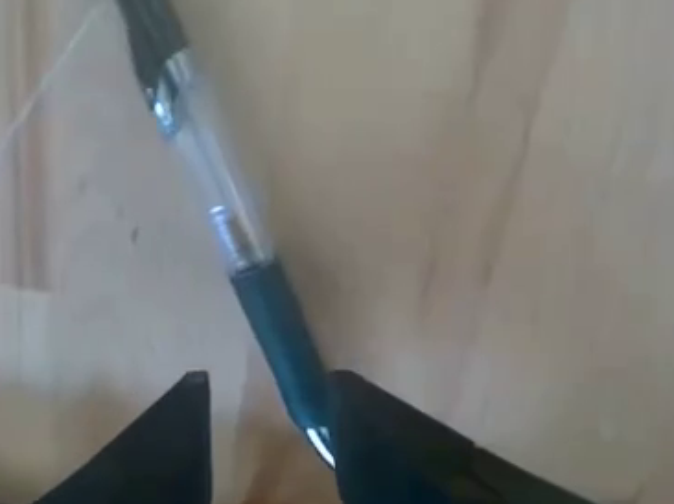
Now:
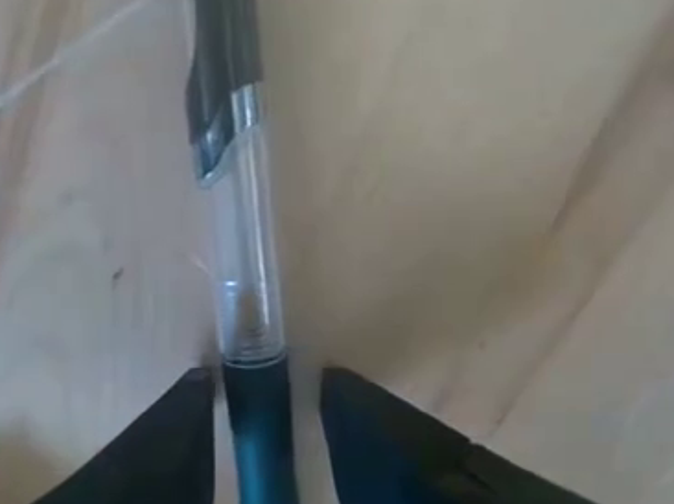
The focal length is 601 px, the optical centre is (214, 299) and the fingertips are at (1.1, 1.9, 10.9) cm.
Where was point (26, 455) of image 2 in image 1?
[108, 401]
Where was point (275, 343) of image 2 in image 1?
[265, 251]
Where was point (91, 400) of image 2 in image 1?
[144, 344]
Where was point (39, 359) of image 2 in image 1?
[100, 318]
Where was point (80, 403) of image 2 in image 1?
[141, 350]
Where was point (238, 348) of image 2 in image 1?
[236, 261]
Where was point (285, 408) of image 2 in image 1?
[296, 309]
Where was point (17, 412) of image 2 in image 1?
[93, 369]
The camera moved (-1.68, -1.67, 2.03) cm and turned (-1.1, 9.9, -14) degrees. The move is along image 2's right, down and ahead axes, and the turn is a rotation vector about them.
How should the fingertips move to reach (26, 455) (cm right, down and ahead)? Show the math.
In image 1: (108, 401)
Lens distortion: small
With the camera's turn undone = (108, 401) rotated by (1.1, -9.9, 14) degrees = (-24, 351)
Shift in y = 351 - 455 = -104 px
Pixels from centre = 351 - 299 = 52 px
Depth = (focal length * move down - pixels from centre * move ahead) / shift = (601 * (-1.67) - 52 * 2.03) / (-104) = (-1003.67 - 105.56) / (-104) = -1109.23 / (-104) = 10.7 cm
Right of the camera = (x - centre x) * depth / focal length = (26 - 214) * 10.7 / 601 = -3.3 cm
Down from the camera = (y - centre y) * depth / focal length = (455 - 299) * 10.7 / 601 = 2.8 cm
Offset = (right, down, depth) - fingertips = (-3.3, 2.8, 10.7) - (1.1, 1.9, 10.9) = (-4.4, 0.9, -0.2) cm
If I closed now, would that point be between the fingertips? maybe
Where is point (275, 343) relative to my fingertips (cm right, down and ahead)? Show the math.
In image 1: (265, 251)
Lens distortion: small
With the camera's turn undone = (265, 251) rotated by (1.1, -9.9, 14) degrees = (173, 241)
Shift in x = 173 - 275 = -102 px
Pixels from centre = 173 - 214 = -41 px
Depth = (focal length * move right - pixels from centre * move ahead) / shift = (601 * (-1.68) - (-41) * 2.03) / (-102) = (-1009.68 - (-83.23)) / (-102) = -926.45 / (-102) = 9.1 cm
Right of the camera = (x - centre x) * depth / focal length = (275 - 214) * 9.1 / 601 = 0.9 cm
Down from the camera = (y - centre y) * depth / focal length = (343 - 299) * 9.1 / 601 = 0.7 cm
Offset = (right, down, depth) - fingertips = (0.9, 0.7, 9.1) - (1.1, 1.9, 10.9) = (-0.2, -1.2, -1.8) cm
If I closed now, would that point be between the fingertips? maybe
